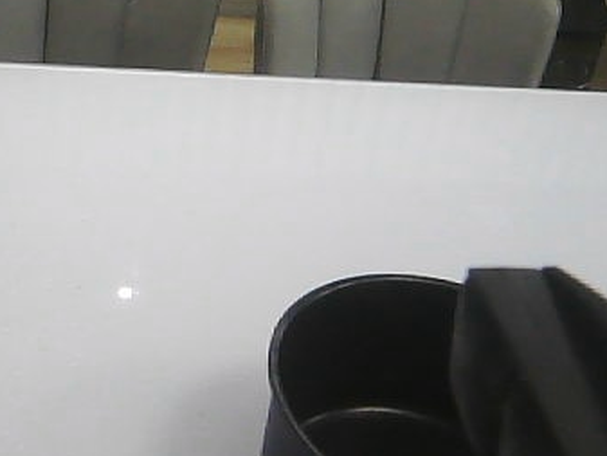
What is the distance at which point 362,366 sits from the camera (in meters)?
0.494

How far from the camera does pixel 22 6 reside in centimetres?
123.0

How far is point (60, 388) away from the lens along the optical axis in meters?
0.487

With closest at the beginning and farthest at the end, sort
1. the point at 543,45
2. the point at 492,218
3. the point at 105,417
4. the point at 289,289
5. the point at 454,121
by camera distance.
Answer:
the point at 105,417, the point at 289,289, the point at 492,218, the point at 454,121, the point at 543,45

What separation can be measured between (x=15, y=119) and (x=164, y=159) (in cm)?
13.8

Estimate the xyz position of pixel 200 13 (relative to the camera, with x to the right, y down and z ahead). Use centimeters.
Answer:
(-14.3, -30.1, 121.7)

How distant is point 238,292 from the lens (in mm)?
591

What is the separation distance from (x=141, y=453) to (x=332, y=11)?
3.250 ft

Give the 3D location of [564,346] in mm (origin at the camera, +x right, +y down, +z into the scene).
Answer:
(27, 12, 97)

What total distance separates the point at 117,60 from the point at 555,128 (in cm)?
65.0

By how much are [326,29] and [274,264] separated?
0.788m

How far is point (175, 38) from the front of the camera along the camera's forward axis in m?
1.239

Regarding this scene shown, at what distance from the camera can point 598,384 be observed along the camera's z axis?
0.304ft

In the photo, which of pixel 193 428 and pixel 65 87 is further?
pixel 65 87

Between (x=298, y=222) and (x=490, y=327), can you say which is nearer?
(x=490, y=327)

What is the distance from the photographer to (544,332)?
9.9 cm

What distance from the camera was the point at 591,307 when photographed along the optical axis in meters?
0.098

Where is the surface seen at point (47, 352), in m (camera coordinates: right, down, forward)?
(-0.146, 0.071, 0.508)

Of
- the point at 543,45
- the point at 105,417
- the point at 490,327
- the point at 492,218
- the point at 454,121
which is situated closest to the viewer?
the point at 490,327

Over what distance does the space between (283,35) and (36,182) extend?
659 millimetres

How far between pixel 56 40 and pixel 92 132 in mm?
591

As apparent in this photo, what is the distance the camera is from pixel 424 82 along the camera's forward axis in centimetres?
141.4
